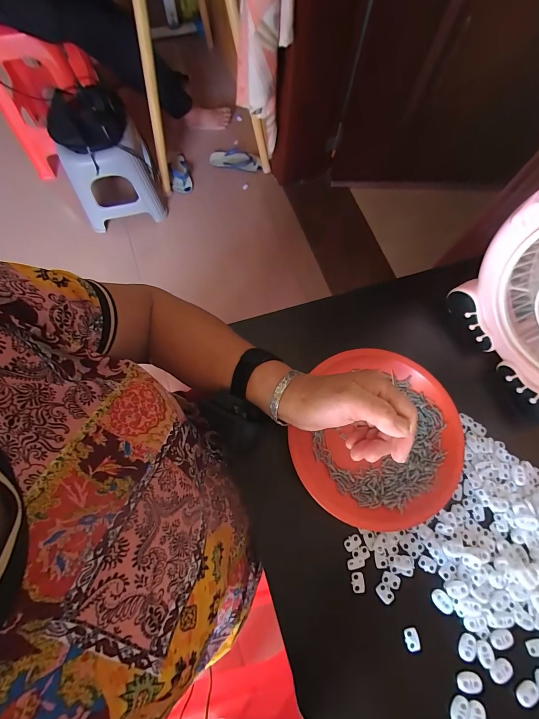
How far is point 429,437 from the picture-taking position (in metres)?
0.380

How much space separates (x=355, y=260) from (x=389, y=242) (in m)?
0.188

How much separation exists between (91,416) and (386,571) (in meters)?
0.335

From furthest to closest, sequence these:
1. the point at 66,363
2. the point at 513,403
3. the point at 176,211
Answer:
the point at 176,211 > the point at 513,403 > the point at 66,363

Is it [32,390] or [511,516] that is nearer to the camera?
[32,390]

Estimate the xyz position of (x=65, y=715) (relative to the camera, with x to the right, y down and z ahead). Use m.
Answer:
(-0.101, 0.177, 0.159)

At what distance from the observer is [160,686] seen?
19.6 cm

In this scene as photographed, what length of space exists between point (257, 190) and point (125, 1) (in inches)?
33.25

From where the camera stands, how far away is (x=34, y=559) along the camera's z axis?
0.179 m

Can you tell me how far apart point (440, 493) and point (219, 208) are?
60.97 inches

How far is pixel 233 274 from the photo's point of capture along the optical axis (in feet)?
5.609

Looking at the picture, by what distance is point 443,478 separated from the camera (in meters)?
0.358

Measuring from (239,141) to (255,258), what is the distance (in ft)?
1.718

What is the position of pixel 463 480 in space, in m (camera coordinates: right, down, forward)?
(0.227, 0.142, 0.375)

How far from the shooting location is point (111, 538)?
8.58 inches

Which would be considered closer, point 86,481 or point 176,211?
point 86,481

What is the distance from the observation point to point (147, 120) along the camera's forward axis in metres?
1.266

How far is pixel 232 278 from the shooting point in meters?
1.722

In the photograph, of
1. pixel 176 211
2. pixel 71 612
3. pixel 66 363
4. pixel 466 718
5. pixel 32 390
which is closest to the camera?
pixel 71 612

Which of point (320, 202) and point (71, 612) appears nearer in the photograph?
point (71, 612)

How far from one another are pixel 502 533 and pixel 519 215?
1.115 feet

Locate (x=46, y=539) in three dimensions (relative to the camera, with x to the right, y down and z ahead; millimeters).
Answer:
(-131, 106, 189)

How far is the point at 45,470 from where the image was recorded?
0.673ft
